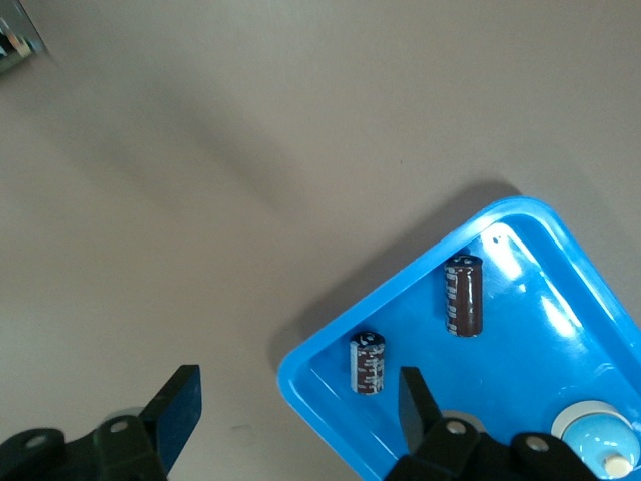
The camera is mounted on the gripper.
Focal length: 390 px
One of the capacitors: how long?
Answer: 6.5 centimetres
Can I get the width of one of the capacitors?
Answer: 2.8 centimetres
